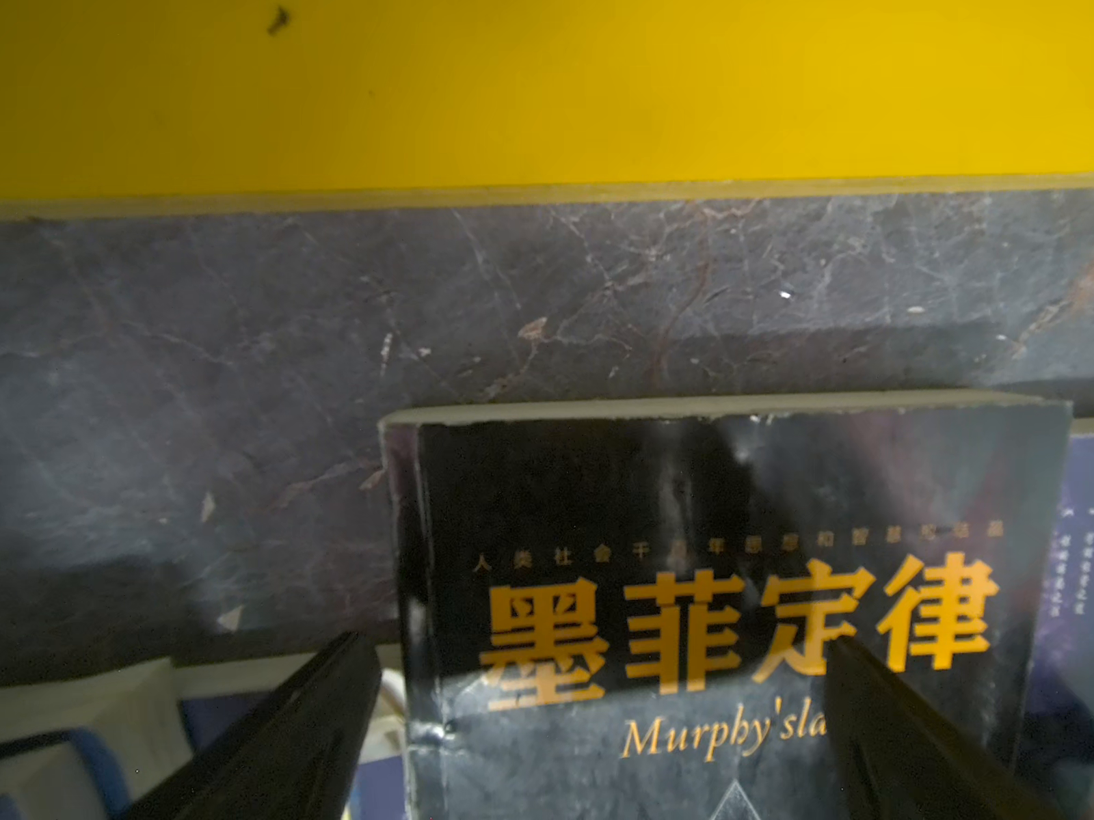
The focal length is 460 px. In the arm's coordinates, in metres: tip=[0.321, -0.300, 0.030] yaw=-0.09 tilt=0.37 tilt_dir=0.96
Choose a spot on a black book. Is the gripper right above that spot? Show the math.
Black book: pixel (643, 553)
Going straight down, the gripper lands at: (592, 656)
Gap right in the picture: about 0.010 m
Gap up in the picture: about 0.020 m
Picture right, in the arm's axes = (cos(yaw), sin(yaw)) = (cos(-0.09), sin(-0.09)) = (0.996, -0.090)
Picture up, in the arm's axes = (-sin(yaw), cos(yaw)) = (0.090, 0.996)
Move = gap right * picture right + gap up * picture up = 0.010 * (0.996, -0.090) + 0.020 * (0.090, 0.996) = (0.012, 0.019) m
New position = tip + move = (0.321, -0.300) + (0.012, 0.019) = (0.333, -0.281) m
Distance to move = sqrt(0.012^2 + 0.019^2) = 0.022 m
Lined up (within 0.02 m)? 0.022 >= 0.02, so no
